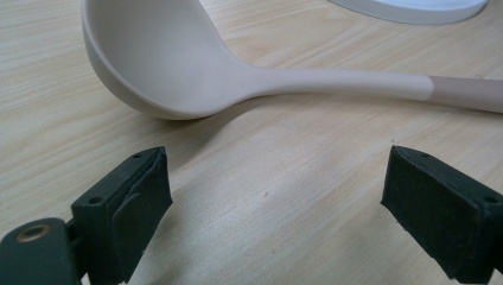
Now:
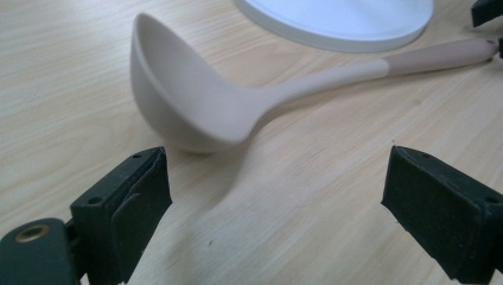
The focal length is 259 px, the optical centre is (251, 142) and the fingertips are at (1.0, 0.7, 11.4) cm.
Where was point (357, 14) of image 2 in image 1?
out of view
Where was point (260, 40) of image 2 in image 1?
[310, 5]
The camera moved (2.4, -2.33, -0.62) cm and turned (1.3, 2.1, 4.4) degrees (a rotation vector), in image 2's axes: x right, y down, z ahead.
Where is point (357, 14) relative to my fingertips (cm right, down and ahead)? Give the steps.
Same point in image 1: out of view, so can't triangulate
Estimated depth ≈ 23.1 cm
Right of the camera ≈ 9.6 cm
Down from the camera ≈ -11.5 cm
Offset = (right, down, depth) - fingertips = (9.6, -11.5, 23.1) - (1.0, 0.7, 11.4) = (8.6, -12.2, 11.7) cm
If I closed now, would that point be between the fingertips? no
